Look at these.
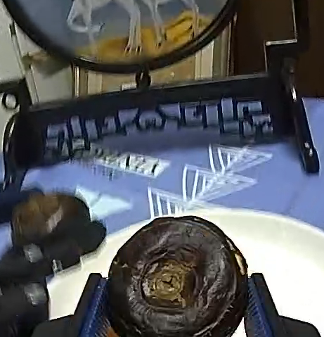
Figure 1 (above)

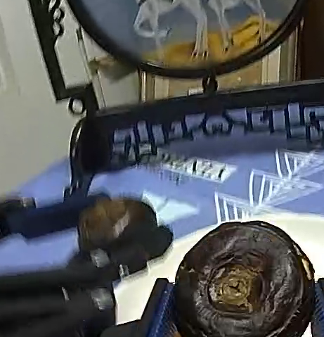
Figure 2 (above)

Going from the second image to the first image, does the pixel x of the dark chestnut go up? no
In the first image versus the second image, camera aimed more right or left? right
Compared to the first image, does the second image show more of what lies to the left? yes
